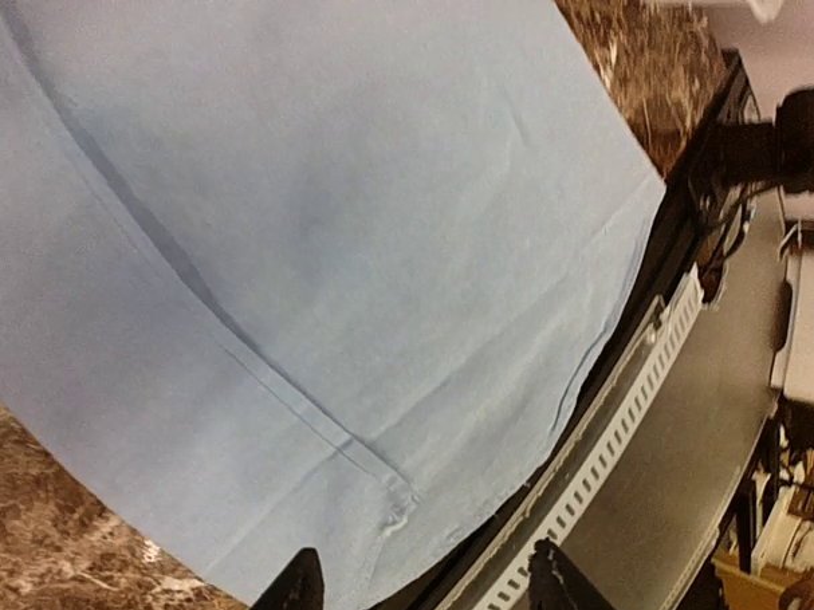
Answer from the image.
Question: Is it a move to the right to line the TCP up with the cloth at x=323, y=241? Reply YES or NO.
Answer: NO

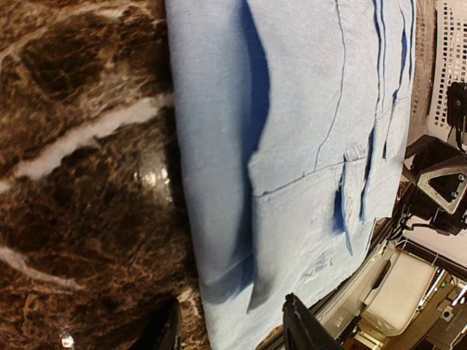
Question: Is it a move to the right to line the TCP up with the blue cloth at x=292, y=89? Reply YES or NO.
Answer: YES

